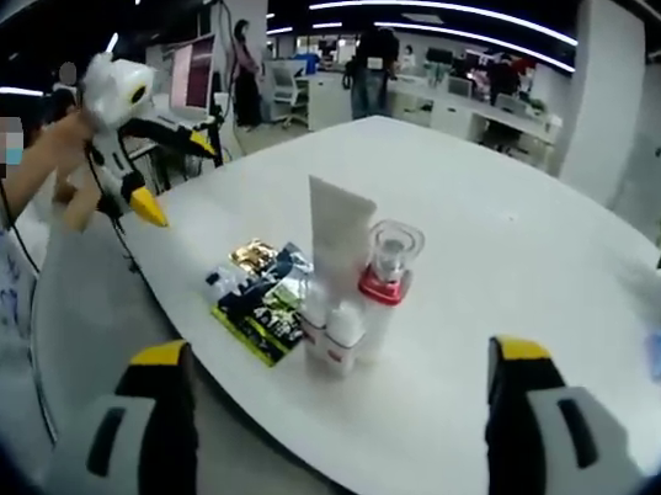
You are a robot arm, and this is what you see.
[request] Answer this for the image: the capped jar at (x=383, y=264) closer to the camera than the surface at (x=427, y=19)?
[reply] yes
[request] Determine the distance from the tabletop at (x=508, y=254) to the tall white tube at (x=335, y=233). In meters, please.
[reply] 0.385 meters
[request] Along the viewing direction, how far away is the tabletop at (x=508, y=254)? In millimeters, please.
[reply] 399 millimeters
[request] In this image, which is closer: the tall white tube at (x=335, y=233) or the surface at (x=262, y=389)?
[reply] the tall white tube at (x=335, y=233)
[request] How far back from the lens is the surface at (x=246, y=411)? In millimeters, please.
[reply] 216 millimeters
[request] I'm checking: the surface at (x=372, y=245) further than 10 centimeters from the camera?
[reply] yes
